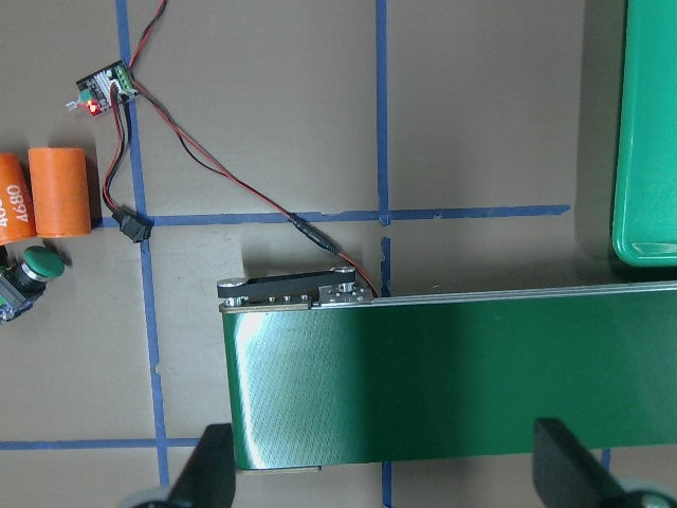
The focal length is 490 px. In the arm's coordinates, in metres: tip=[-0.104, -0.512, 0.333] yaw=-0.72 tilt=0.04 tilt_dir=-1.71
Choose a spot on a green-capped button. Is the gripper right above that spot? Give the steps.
Green-capped button: at (40, 259)
Where the gripper would land: (349, 270)
Error right in the picture: about -0.294 m
Error up in the picture: about 0.015 m
Picture right, in the arm's axes = (cos(yaw), sin(yaw)) = (cos(-0.72), sin(-0.72)) = (0.752, -0.659)
Picture up, in the arm's axes = (-sin(yaw), cos(yaw)) = (0.659, 0.752)
Move = error right * picture right + error up * picture up = -0.294 * (0.752, -0.659) + 0.015 * (0.659, 0.752) = (-0.211, 0.205) m
Target = tip + move = (-0.104, -0.512) + (-0.211, 0.205) = (-0.315, -0.307) m
Length of the move = sqrt((-0.211)^2 + 0.205^2) = 0.294 m
Lined up (within 0.02 m)? 0.294 >= 0.02, so no
